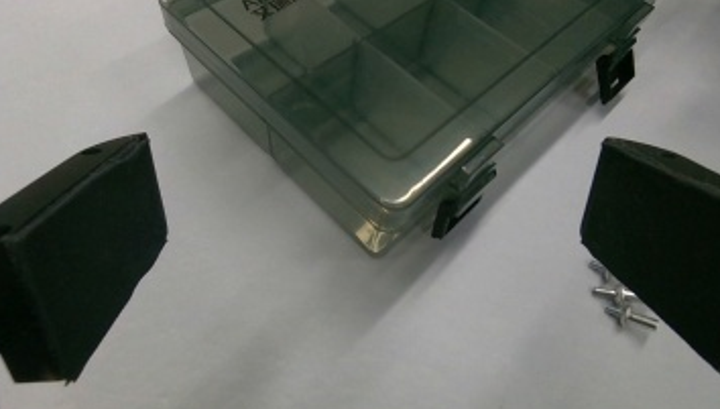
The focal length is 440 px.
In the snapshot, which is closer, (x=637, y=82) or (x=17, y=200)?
(x=17, y=200)

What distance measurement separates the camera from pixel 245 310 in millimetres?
159

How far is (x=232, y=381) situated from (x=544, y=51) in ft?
0.548

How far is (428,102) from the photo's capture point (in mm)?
155

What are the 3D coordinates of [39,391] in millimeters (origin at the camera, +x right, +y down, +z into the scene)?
(-103, 60, 139)

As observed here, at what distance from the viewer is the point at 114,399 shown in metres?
0.141

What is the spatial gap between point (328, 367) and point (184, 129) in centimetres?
12.1

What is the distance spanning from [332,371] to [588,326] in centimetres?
9.7

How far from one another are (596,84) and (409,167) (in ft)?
0.501

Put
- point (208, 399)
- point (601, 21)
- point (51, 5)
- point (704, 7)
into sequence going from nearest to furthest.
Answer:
1. point (208, 399)
2. point (601, 21)
3. point (51, 5)
4. point (704, 7)

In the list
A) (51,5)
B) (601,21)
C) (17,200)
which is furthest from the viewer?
(51,5)

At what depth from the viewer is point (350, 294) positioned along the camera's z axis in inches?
6.53

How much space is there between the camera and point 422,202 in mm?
143

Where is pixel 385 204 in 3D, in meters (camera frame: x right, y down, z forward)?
(0.008, 0.000, 0.136)

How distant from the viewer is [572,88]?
23.1 centimetres

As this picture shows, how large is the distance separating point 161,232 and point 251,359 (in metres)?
0.077

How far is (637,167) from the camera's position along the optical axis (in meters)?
0.081

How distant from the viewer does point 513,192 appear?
0.195 m

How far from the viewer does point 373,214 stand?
5.49 inches

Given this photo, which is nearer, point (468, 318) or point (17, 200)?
point (17, 200)

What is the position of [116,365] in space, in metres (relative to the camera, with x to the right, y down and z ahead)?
(-0.081, 0.054, 0.146)

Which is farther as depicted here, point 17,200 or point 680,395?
point 680,395

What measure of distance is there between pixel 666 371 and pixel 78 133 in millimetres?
253
